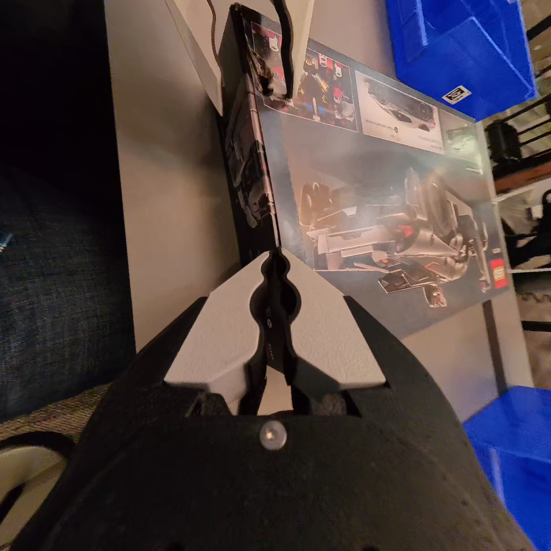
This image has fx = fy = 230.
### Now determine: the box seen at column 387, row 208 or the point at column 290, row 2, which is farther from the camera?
The box seen at column 387, row 208.

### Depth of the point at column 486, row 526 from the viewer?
Roughly 0.038 m.

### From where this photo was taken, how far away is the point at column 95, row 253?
Roughly 0.195 m.

